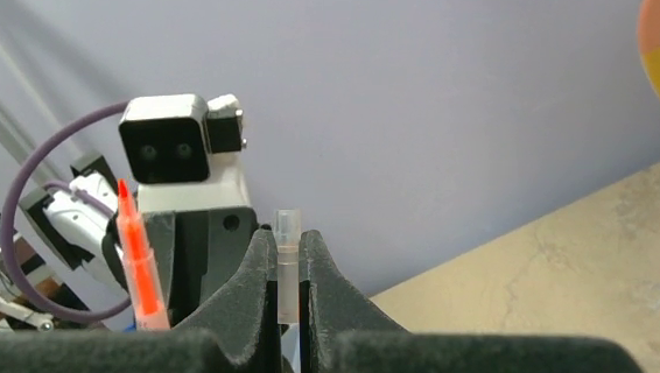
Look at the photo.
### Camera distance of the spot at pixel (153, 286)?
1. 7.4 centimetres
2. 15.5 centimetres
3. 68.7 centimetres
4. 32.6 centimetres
2

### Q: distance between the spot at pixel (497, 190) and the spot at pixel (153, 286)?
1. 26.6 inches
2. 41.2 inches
1

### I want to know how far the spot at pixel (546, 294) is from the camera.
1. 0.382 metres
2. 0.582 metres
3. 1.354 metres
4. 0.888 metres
2

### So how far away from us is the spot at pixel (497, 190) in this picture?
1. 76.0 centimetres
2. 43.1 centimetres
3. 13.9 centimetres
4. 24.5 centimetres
1

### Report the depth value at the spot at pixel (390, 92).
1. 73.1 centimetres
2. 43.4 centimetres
1

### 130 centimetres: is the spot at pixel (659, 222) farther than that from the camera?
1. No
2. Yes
1

